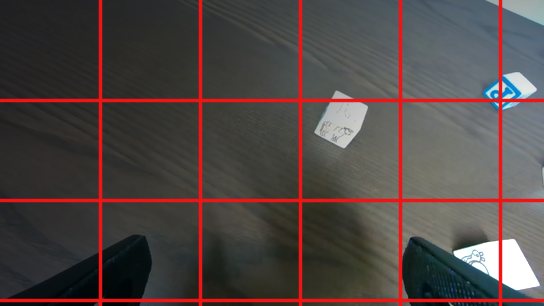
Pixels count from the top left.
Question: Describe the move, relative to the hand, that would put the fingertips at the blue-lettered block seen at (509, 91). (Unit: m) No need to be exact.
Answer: right 0.26 m; up 0.00 m; forward 0.23 m

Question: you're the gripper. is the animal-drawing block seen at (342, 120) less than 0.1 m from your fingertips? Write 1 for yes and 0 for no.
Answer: 0

